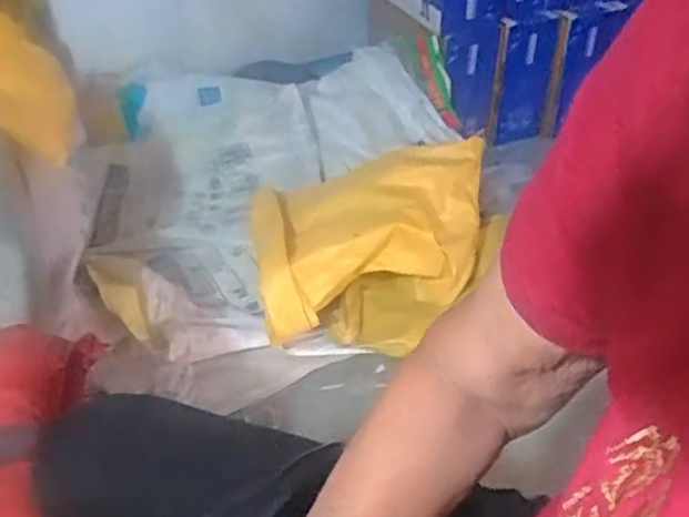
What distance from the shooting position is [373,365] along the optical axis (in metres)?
1.19

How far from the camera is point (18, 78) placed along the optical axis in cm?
110.3

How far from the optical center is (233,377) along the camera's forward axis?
1172mm

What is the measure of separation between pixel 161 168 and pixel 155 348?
507 mm

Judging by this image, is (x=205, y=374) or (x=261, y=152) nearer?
(x=205, y=374)

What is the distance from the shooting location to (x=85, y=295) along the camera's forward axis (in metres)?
1.28

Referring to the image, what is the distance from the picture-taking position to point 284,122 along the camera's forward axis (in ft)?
4.82

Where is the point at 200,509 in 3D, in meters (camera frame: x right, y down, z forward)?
(-0.090, 0.157, 0.450)

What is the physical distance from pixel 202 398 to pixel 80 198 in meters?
0.41

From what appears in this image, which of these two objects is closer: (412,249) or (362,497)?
(362,497)

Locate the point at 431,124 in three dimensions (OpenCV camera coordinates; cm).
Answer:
(20.1, -31.0, 167.4)

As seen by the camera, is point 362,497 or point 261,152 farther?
point 261,152

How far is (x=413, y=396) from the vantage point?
380mm

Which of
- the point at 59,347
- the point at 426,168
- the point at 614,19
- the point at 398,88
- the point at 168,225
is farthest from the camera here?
the point at 614,19

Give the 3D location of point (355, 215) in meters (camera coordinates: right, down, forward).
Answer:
(0.018, -0.070, 1.173)

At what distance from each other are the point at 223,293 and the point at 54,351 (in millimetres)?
719

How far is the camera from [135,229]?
4.711 ft

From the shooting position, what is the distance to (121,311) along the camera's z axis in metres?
1.18

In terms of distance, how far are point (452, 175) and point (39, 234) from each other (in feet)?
2.31

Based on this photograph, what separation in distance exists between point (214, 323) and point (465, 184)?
0.50 metres

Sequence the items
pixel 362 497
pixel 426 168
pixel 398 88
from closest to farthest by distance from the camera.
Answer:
pixel 362 497
pixel 426 168
pixel 398 88

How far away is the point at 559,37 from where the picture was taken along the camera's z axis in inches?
68.99
